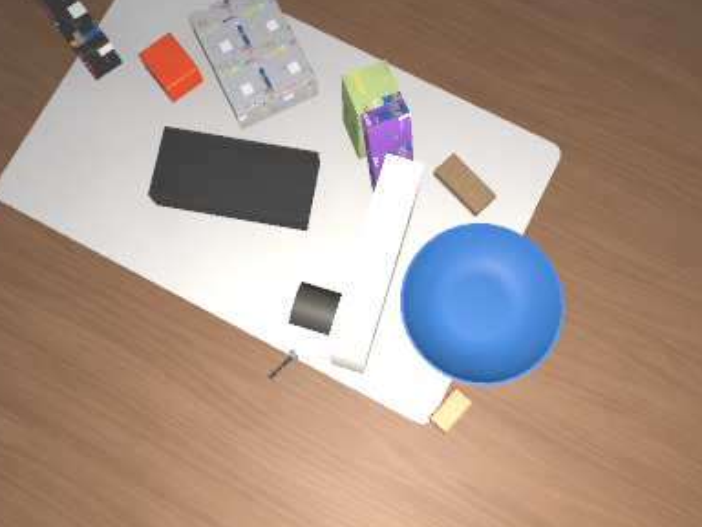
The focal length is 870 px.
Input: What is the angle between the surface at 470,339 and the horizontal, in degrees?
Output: 2 deg
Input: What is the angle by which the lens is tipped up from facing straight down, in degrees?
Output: 11 deg
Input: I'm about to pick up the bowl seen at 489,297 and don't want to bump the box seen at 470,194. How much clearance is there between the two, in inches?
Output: 1.0 in
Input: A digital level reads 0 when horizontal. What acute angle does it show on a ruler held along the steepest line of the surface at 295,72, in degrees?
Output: 0 deg
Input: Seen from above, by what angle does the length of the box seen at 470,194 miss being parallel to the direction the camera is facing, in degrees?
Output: 41 deg
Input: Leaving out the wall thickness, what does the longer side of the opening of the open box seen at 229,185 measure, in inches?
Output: 6.5 in
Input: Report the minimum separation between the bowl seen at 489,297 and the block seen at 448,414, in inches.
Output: 0.5 in
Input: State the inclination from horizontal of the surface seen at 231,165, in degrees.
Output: 0 deg
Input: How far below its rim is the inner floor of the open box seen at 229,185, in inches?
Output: 1.6 in
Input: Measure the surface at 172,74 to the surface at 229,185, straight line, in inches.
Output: 5.4 in
